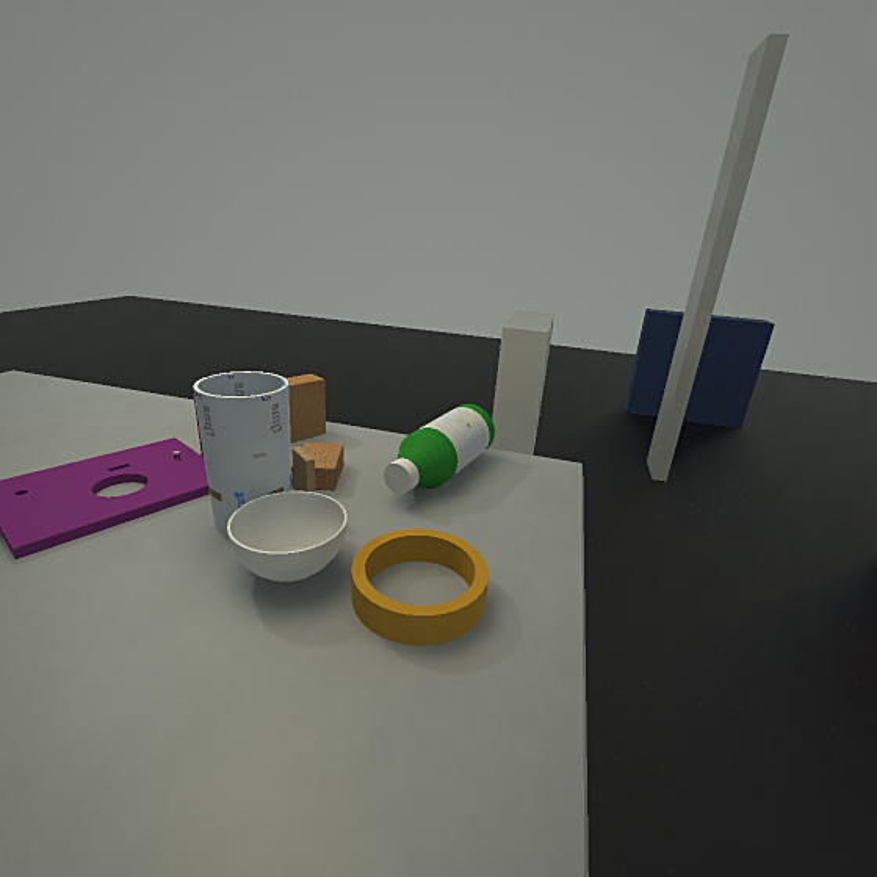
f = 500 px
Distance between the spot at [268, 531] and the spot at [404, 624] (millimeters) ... 143 millimeters
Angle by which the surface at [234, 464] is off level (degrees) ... 89°
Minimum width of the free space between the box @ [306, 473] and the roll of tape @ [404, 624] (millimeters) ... 93 millimeters
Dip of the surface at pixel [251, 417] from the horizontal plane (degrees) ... 89°
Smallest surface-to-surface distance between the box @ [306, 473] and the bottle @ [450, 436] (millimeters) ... 61 millimeters
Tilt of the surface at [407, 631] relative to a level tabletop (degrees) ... 90°
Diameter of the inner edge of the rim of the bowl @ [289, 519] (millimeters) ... 78 millimeters
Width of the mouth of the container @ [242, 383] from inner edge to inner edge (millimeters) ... 62 millimeters
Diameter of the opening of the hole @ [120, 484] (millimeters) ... 43 millimeters
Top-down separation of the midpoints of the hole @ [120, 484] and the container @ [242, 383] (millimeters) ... 131 millimeters
